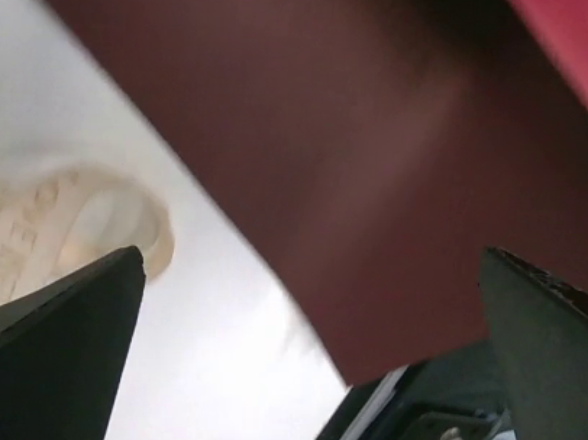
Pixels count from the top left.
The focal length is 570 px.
1. Pick the nearer of the surface at (491, 405) and the surface at (6, 106). Reply in plain English.
The surface at (6, 106), by the look of it.
2. Is the surface at (283, 372) or is the surface at (584, 67) the farther one from the camera? Reply in plain English.
My answer is the surface at (283, 372).
3. Which sits closer to the camera, the surface at (103, 2) or the surface at (136, 372), in this frame? Reply in plain English.
The surface at (103, 2), I think.
4. Depth to the surface at (139, 9), please. Answer in mm. Reply in plain English.
Around 191mm.
